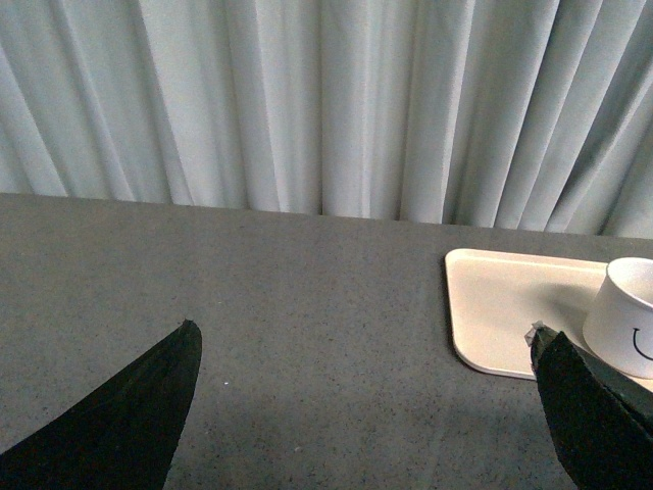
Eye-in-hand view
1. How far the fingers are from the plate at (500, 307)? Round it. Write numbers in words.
forty-three centimetres
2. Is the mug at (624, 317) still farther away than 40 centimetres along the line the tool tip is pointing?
no
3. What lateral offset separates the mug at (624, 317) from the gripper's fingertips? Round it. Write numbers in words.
twenty-five centimetres right
